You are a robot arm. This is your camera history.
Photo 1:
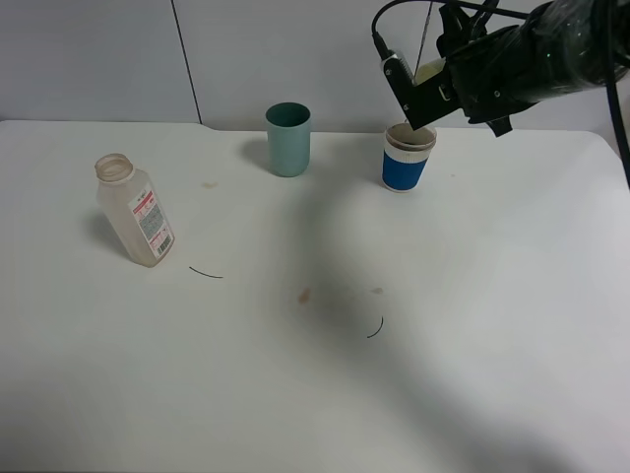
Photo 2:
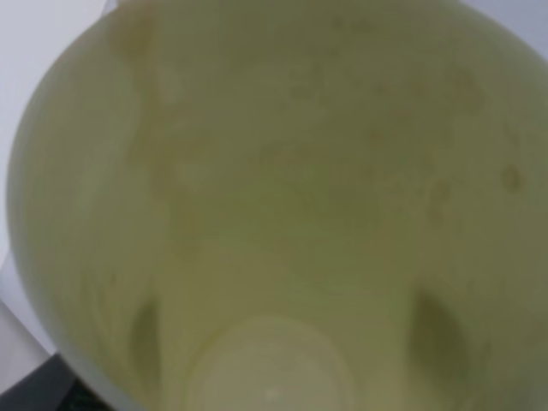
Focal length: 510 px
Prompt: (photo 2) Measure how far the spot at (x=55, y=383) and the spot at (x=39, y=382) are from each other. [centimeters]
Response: 0.4 centimeters

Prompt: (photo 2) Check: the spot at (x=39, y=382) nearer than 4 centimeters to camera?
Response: no

